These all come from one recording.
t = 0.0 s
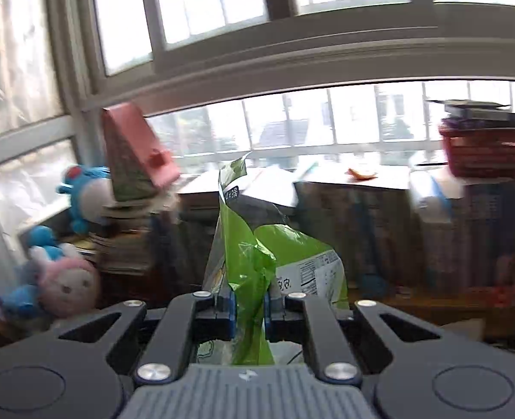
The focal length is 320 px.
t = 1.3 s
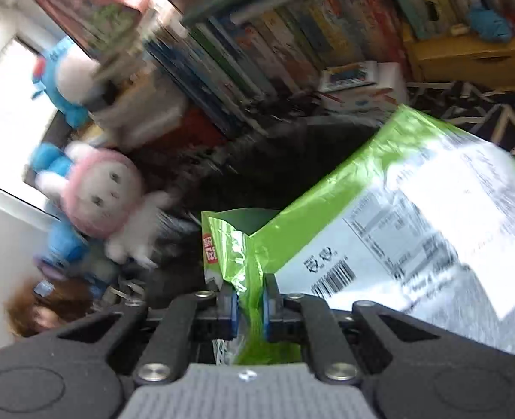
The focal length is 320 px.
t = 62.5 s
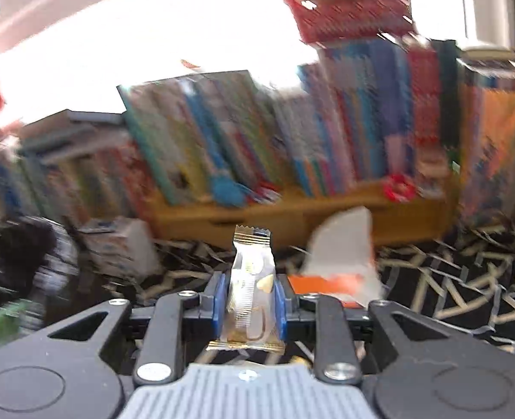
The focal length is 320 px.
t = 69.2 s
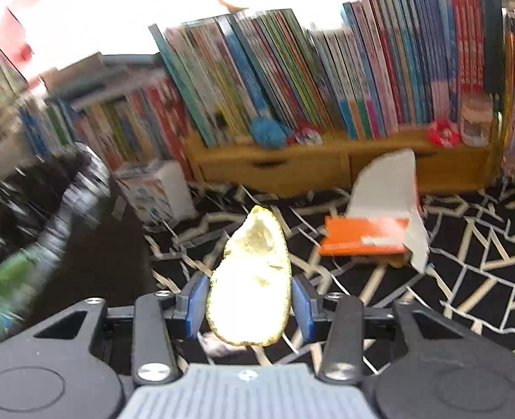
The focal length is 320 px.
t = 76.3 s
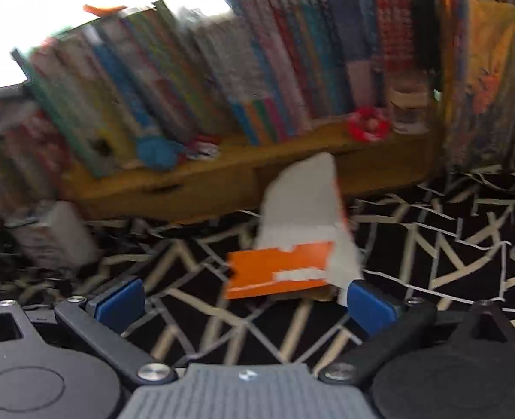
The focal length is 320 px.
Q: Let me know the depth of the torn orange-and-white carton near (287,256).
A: That's 326 millimeters.
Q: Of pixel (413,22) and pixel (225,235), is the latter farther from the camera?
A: yep
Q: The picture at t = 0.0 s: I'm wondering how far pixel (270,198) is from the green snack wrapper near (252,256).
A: Around 519 millimeters.
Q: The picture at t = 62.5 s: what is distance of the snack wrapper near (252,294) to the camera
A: 122 millimeters from the camera.
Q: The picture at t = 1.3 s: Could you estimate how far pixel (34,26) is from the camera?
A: 587 millimeters or so.
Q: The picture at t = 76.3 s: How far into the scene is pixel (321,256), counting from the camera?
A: Close to 317 millimeters.
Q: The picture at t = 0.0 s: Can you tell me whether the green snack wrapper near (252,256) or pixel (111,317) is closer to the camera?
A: That would be pixel (111,317).
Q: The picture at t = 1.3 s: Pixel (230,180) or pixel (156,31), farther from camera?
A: Pixel (156,31) lies farther out.
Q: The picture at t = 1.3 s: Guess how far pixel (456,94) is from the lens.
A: Roughly 392 millimeters from the viewpoint.
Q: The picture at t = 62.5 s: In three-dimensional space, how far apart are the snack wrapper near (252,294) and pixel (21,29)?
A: My estimate is 796 millimeters.
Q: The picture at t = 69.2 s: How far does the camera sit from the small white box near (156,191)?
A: It's 504 millimeters away.
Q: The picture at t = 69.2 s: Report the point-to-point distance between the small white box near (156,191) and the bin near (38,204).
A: approx 221 millimeters
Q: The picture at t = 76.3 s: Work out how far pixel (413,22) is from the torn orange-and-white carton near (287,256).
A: Looks like 307 millimeters.
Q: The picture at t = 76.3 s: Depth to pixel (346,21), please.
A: Pixel (346,21) sits about 314 millimeters away.
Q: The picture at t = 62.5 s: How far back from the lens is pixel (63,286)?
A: Looks like 178 millimeters.
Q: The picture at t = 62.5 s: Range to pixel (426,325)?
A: I'd say 73 millimeters.
